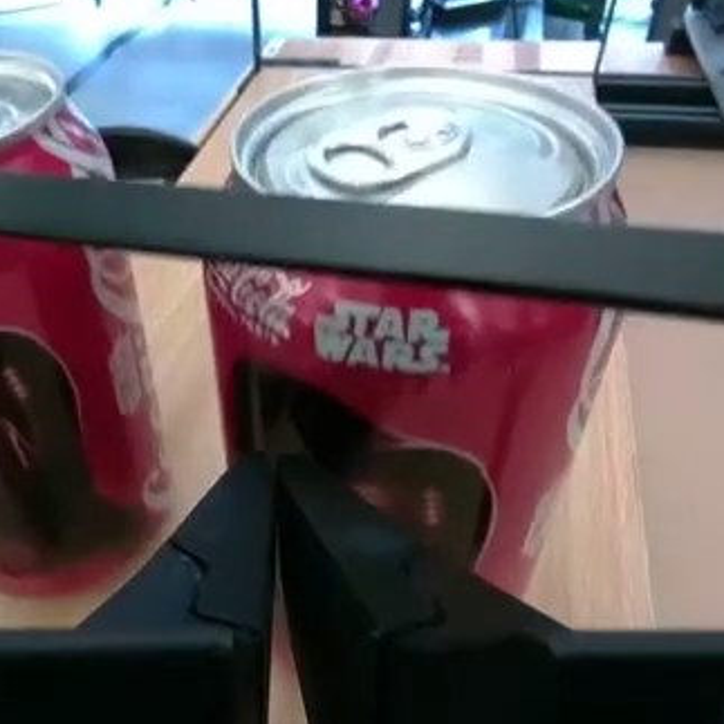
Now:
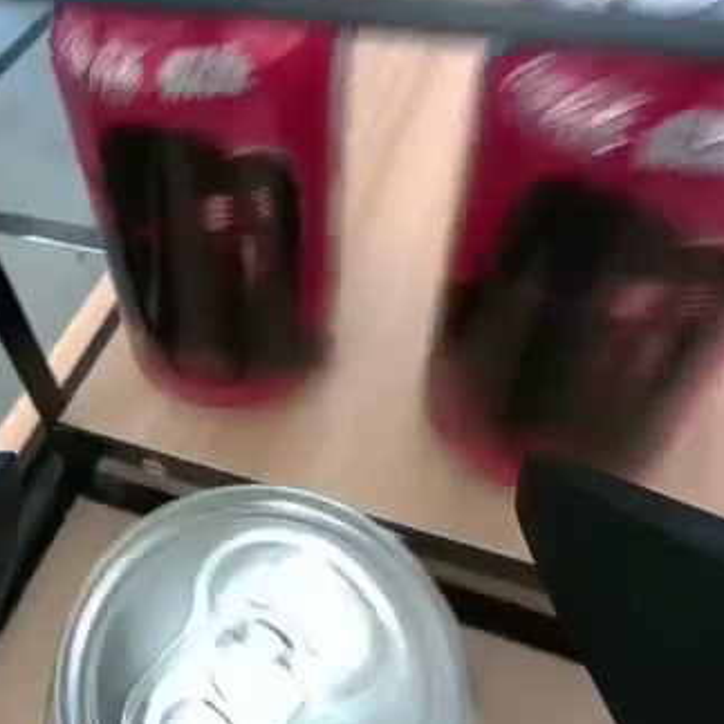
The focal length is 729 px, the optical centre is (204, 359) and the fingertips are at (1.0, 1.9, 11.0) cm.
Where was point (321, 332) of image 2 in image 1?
[140, 511]
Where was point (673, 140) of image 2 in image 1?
[338, 332]
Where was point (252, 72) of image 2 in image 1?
out of view
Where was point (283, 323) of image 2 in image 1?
[89, 505]
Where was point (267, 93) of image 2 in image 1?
out of view
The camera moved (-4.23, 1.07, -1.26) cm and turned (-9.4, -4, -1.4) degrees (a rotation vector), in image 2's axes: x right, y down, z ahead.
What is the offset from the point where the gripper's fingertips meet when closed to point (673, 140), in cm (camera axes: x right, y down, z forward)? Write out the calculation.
Match in image 1: (338, 332)
Lens distortion: small
With the camera's turn undone = (338, 332) rotated by (9.4, 4, 1.4) degrees = (397, 213)
Shift in x = 397 - 673 = -276 px
Pixels from centre = 397 - 204 = 193 px
Depth = (focal length × move right - pixels from centre × move ahead) / shift = (729 × (-4.23) - 193 × (-1.26)) / (-276) = (-3083.67 - (-243.18)) / (-276) = -2840.49 / (-276) = 10.3 cm
Right of the camera = (x - centre x) × depth / focal length = (673 - 204) × 10.3 / 729 = 6.6 cm
Down from the camera = (y - centre y) × depth / focal length = (140 - 359) × 10.3 / 729 = -3.1 cm
Offset = (right, down, depth) - fingertips = (6.6, -3.1, 10.3) - (1.0, 1.9, 11.0) = (5.6, -5.0, -0.7) cm
Between the fingers? no
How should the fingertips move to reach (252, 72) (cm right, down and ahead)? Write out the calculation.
Match in image 1: out of view, so can't triangulate
Estimated depth ≈ 13.3 cm
Right of the camera = (x - centre x) × depth / focal length = (252 - 204) × 13.3 / 729 = 0.9 cm
Down from the camera = (y - centre y) × depth / focal length = (72 - 359) × 13.3 / 729 = -5.2 cm
Offset = (right, down, depth) - fingertips = (0.9, -5.2, 13.3) - (1.0, 1.9, 11.0) = (-0.1, -7.1, 2.3) cm
Between the fingers? no
